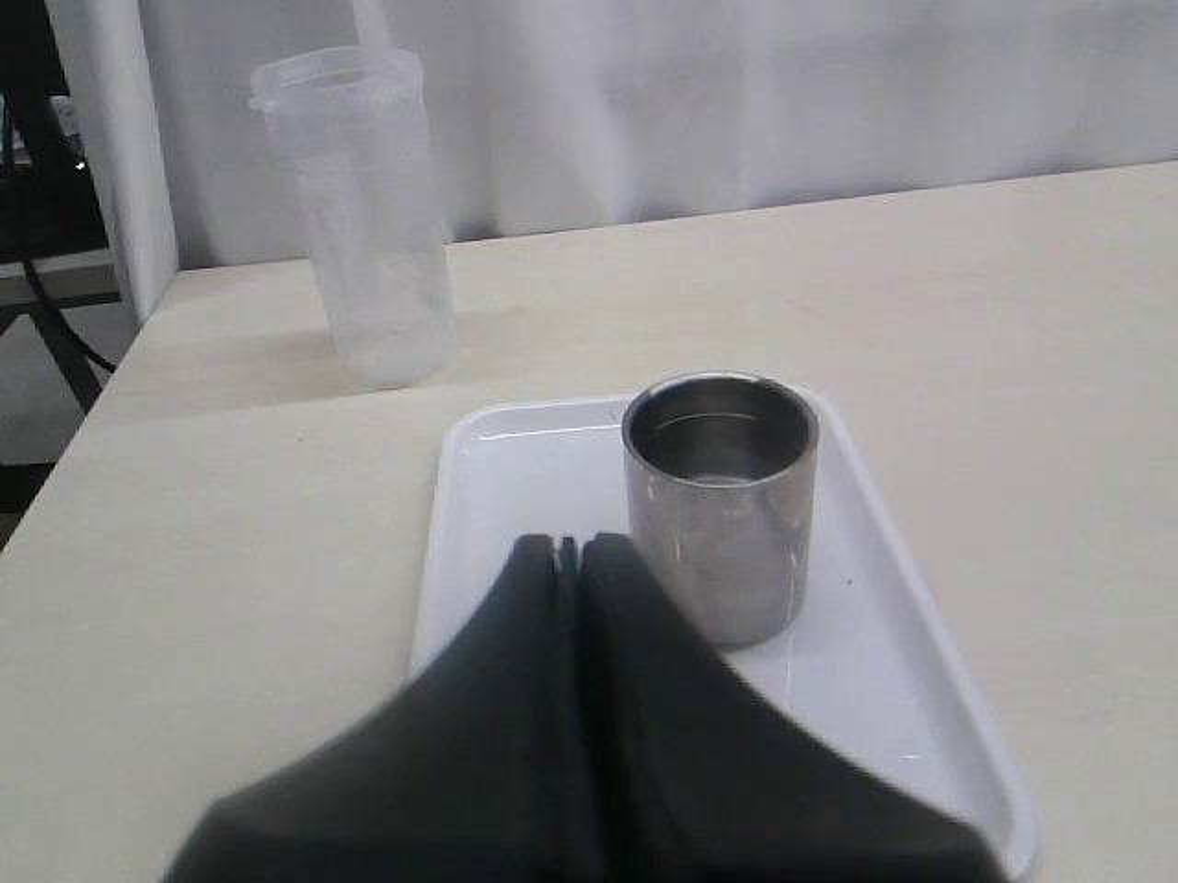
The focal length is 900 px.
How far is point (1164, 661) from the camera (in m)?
0.317
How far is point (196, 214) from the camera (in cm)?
65.1
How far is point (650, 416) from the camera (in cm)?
35.5
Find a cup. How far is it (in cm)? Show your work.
Location: (722, 446)
Endpoints: (720, 372), (720, 644)
Size in pixels = 644 − 372 = 272 px
Actual size ≈ 10.4 cm
Distance = focal length × actual size ÷ size in pixels = 900 × 10.4 ÷ 272 = 34.4 cm
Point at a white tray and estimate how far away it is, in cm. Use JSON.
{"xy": [866, 670], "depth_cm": 32.3}
